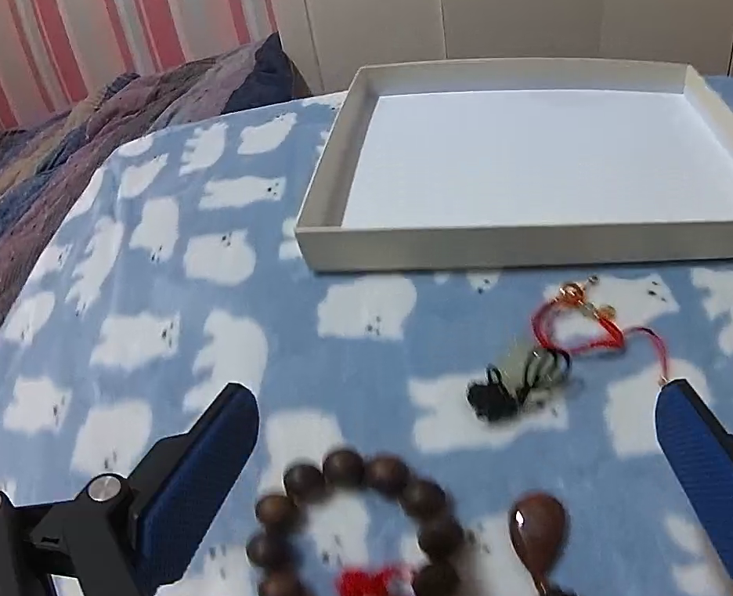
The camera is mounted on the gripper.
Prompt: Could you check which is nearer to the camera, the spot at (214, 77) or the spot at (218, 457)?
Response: the spot at (218, 457)

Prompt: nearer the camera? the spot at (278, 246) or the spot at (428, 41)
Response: the spot at (278, 246)

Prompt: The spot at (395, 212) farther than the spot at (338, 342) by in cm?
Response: 6.6 cm

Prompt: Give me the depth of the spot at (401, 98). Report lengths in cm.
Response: 47.1 cm

